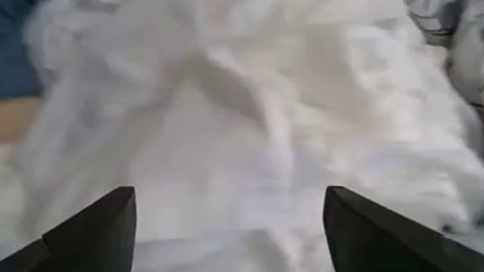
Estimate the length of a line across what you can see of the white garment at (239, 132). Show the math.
Physical span ≈ 22.1 cm
Opposite edges: (29, 132), (465, 132)
Span in pixels = 465 - 29 = 436 px
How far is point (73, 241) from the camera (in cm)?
7.4
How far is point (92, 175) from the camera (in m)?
0.178
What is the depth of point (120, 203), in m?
0.094
